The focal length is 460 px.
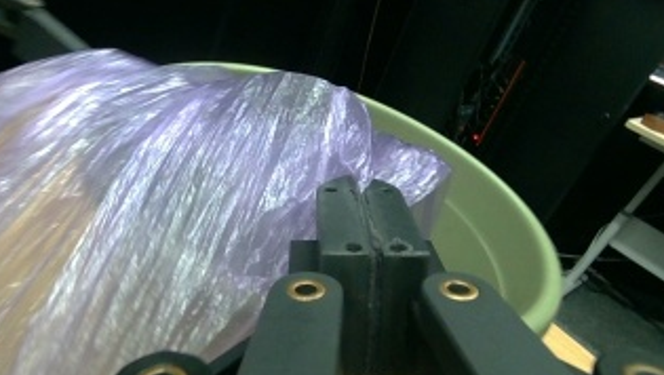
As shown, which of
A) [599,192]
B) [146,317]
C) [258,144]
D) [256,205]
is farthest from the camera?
[599,192]

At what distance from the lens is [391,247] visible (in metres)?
0.082

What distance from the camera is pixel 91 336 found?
0.093 m

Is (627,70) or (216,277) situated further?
(627,70)

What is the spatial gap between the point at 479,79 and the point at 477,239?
6.333 ft

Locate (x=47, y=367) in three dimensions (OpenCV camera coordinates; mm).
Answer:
(-57, 36, 89)

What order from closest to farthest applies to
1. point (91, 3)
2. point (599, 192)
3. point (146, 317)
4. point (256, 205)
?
1. point (146, 317)
2. point (256, 205)
3. point (91, 3)
4. point (599, 192)

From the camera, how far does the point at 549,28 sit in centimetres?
190.4

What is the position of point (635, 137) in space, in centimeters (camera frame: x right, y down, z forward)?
(107.8, -17.7, 165.7)

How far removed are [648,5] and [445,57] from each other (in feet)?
2.169

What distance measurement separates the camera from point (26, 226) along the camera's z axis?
111 millimetres

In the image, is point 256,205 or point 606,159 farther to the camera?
point 606,159

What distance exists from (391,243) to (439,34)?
165.2 cm

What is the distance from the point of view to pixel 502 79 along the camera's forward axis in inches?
81.78

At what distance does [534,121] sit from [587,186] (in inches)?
13.12

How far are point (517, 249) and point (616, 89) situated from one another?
1630mm

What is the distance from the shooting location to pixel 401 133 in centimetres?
30.7

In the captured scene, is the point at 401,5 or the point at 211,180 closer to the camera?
the point at 211,180

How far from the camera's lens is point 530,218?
0.239 metres

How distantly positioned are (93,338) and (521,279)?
0.188 m

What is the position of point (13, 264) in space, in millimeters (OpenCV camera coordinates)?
(-73, 18, 103)

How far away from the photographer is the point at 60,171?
0.126 m

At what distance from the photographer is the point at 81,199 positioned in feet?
0.387
